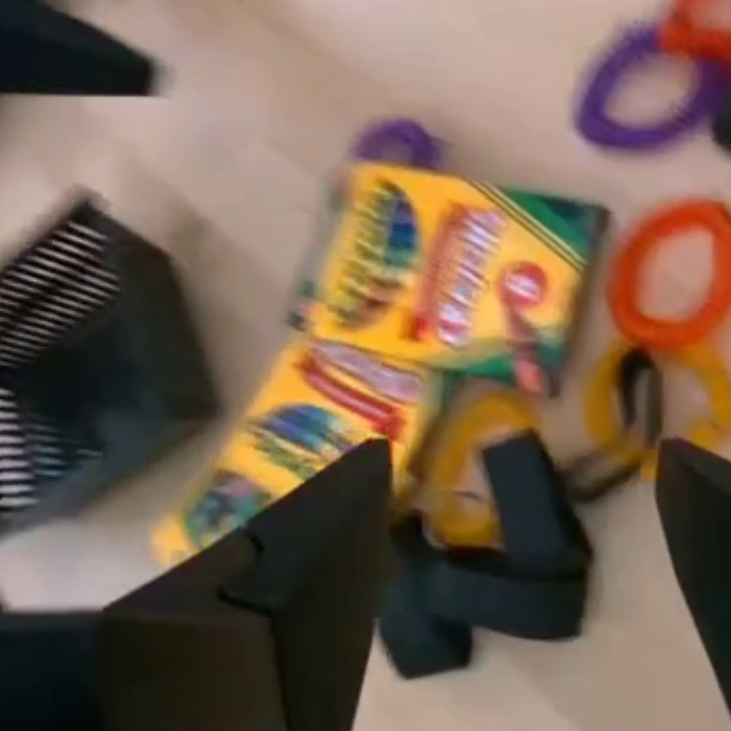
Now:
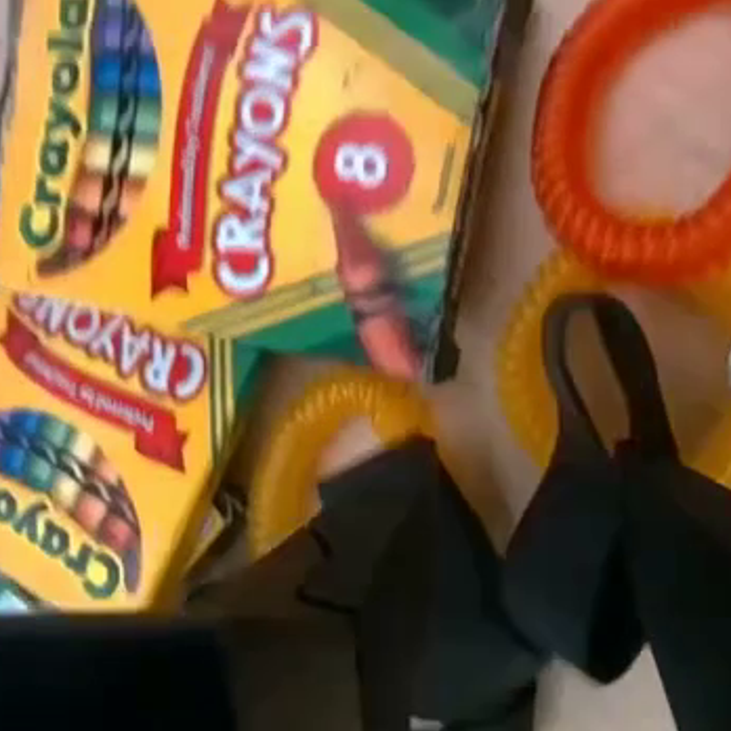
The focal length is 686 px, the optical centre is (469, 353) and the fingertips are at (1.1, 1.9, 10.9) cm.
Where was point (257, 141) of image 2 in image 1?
[468, 271]
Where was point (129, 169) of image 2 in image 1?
[397, 279]
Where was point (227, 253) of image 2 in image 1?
[447, 324]
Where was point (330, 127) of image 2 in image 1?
[507, 267]
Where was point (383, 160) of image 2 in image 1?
[533, 284]
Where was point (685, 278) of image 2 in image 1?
[678, 348]
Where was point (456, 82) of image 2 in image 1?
[572, 251]
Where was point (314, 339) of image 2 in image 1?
[488, 369]
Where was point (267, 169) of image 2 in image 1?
[472, 284]
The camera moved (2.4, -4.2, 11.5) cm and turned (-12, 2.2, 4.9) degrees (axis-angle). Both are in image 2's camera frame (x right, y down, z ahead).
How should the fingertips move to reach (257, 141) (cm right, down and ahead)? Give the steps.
Same point in image 1: (468, 271)
Lens distortion: small
Without the rotation = (468, 271) rotated by (12, -2.2, -4.9) degrees = (427, 121)
Disparity in x = 427 - 257 = 170 px
Pixels from centre = 427 - 469 = -42 px
Depth = (focal length * move right - pixels from centre * move ahead) / disparity = (686 * 2.4 - (-42) * 11.5) / 170 = (1646.4 - (-483)) / 170 = 2129.4 / 170 = 12.5 cm
Right of the camera = (x - centre x) * depth / focal length = (257 - 469) * 12.5 / 686 = -3.9 cm
Down from the camera = (y - centre y) * depth / focal length = (141 - 353) * 12.5 / 686 = -3.9 cm
Offset = (right, down, depth) - fingertips = (-3.9, -3.9, 12.5) - (1.1, 1.9, 10.9) = (-5.0, -5.8, 1.6) cm
Between the fingers? no
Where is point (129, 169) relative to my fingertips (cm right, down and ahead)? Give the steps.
Same point in image 1: (397, 279)
Lens distortion: small
Without the rotation = (397, 279) rotated by (12, -2.2, -4.9) degrees = (354, 135)
Disparity in x = 354 - 129 = 225 px
Pixels from centre = 354 - 469 = -115 px
Depth = (focal length * move right - pixels from centre * move ahead) / disparity = (686 * 2.4 - (-115) * 11.5) / 225 = (1646.4 - (-1322.5)) / 225 = 2968.9 / 225 = 13.2 cm
Right of the camera = (x - centre x) * depth / focal length = (129 - 469) * 13.2 / 686 = -6.5 cm
Down from the camera = (y - centre y) * depth / focal length = (169 - 353) * 13.2 / 686 = -3.5 cm
Offset = (right, down, depth) - fingertips = (-6.5, -3.5, 13.2) - (1.1, 1.9, 10.9) = (-7.6, -5.4, 2.3) cm
Between the fingers? no
